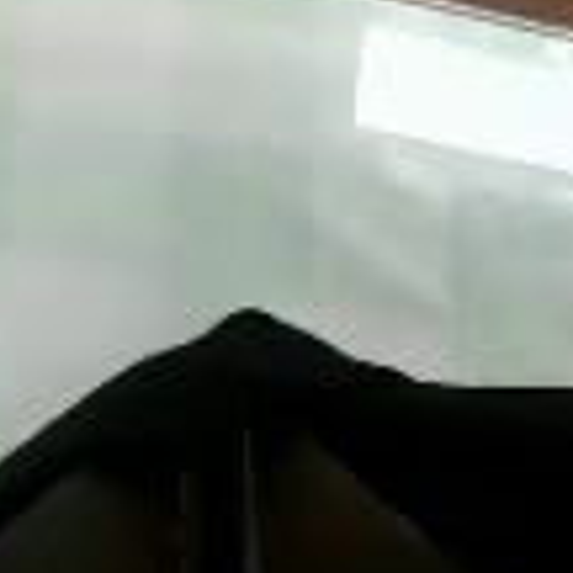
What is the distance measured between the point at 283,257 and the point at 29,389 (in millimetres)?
70

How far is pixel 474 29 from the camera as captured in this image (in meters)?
0.35

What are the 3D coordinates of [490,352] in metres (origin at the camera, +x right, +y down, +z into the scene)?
(0.050, 0.016, 0.314)

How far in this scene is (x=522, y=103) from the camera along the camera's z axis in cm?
34.7

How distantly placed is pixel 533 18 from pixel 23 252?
0.16 meters

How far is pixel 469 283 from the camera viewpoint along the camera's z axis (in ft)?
1.05

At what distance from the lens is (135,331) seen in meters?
0.29

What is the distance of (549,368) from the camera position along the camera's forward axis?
31.8 cm

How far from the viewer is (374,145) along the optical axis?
1.069 feet

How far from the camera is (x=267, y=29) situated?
0.33 metres

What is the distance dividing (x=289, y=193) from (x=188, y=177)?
1.01 inches

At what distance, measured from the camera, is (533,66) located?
0.35 meters

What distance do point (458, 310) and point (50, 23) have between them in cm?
12.2

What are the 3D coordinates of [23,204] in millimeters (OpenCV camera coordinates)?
(-60, -19, 288)

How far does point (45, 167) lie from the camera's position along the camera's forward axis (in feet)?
0.96

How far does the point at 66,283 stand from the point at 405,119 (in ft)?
0.34

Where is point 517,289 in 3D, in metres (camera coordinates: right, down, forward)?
(0.058, 0.001, 0.324)

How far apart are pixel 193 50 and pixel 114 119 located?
0.100ft
